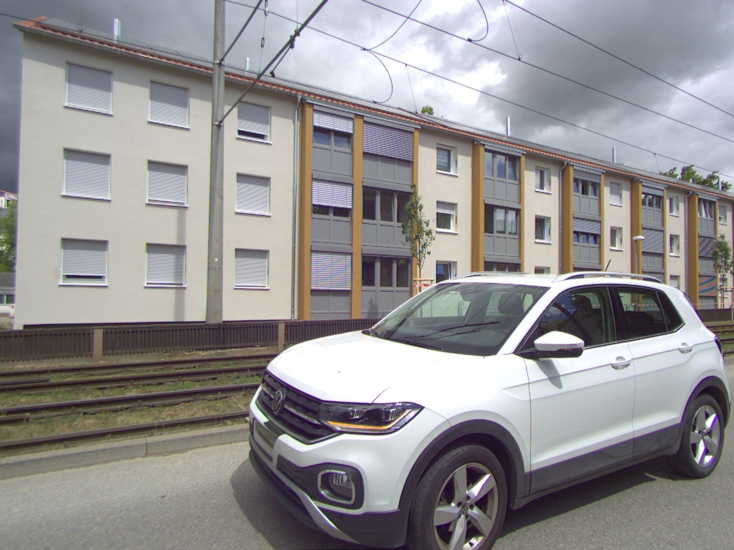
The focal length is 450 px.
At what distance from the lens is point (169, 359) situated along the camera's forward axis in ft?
29.4

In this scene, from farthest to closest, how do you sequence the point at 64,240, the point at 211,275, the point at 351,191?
the point at 351,191 → the point at 64,240 → the point at 211,275

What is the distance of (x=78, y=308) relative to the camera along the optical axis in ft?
44.6

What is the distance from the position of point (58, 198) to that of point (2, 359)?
6.81 metres

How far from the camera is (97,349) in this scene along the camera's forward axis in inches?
356

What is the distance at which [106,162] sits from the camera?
46.5ft

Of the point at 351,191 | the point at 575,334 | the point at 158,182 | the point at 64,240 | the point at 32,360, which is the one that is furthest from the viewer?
the point at 351,191

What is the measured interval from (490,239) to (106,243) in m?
16.5

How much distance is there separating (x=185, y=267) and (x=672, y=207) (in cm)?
3259

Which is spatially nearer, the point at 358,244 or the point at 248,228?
the point at 248,228

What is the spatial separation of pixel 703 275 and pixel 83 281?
38028mm

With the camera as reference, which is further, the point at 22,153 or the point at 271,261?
the point at 271,261

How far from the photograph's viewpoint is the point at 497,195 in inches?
890

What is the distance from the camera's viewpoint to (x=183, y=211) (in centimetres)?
1527

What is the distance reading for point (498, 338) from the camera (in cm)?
285

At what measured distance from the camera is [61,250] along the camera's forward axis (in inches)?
533

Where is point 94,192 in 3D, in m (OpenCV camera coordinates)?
(-8.64, -2.52, 14.02)

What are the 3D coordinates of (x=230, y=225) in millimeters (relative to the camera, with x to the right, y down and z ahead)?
(-4915, -1702, 16069)

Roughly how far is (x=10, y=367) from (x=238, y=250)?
8.89m

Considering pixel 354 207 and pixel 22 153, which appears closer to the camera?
pixel 22 153

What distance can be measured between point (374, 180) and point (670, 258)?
958 inches

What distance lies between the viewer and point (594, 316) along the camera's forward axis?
3.36 m

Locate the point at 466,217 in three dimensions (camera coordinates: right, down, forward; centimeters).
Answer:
(479, -263, 2198)
